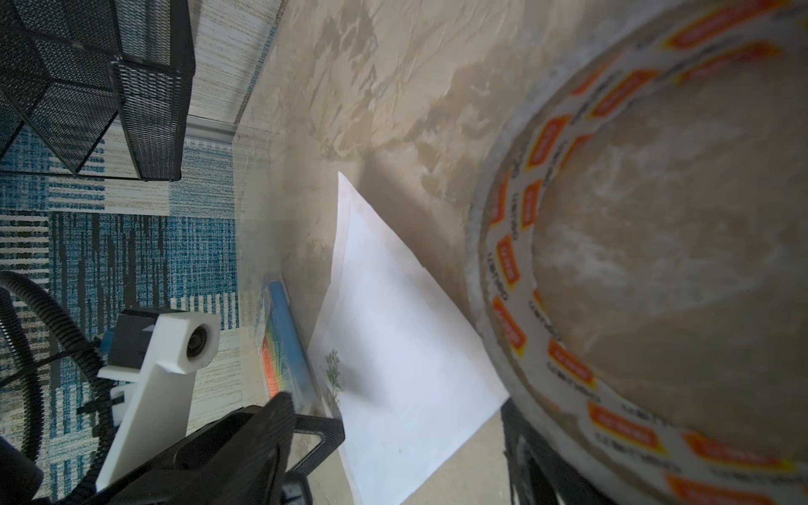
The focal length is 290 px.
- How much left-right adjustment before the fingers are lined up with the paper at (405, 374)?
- Right by 4 millimeters.
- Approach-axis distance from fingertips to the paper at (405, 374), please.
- Roughly 40 millimeters.
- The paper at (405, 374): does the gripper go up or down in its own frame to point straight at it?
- Down.
